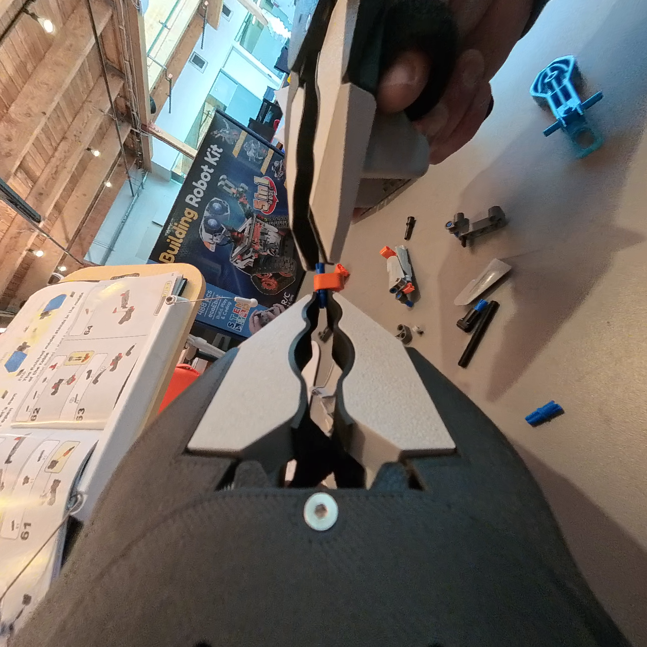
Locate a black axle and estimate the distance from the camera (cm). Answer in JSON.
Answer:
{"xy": [478, 332], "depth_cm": 17.5}

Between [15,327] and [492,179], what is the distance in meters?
0.560

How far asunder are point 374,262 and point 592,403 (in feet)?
0.752

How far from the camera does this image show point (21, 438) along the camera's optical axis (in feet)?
0.808

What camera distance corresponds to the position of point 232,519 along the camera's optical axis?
0.048m

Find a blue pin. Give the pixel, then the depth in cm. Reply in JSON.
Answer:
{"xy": [321, 302], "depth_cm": 13.5}

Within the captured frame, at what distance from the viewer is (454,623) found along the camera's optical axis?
0.038 m

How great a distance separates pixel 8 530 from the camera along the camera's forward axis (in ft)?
0.680

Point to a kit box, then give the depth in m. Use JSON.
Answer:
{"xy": [224, 227], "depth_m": 0.426}

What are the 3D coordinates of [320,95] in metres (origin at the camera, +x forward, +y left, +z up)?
(0.117, 0.001, 0.099)

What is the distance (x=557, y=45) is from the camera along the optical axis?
0.693 ft

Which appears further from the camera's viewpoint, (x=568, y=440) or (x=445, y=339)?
(x=445, y=339)

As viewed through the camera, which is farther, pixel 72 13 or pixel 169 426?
pixel 72 13

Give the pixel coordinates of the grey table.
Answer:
[560,507]

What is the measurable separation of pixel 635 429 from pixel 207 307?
1.446 feet

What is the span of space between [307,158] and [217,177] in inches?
13.66

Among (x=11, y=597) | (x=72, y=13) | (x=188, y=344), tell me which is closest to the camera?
(x=11, y=597)

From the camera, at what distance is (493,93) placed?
253 mm

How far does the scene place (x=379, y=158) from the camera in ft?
0.398

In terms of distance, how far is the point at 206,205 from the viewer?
1.360 feet

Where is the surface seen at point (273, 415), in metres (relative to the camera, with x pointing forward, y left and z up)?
(0.071, 0.013, -0.024)
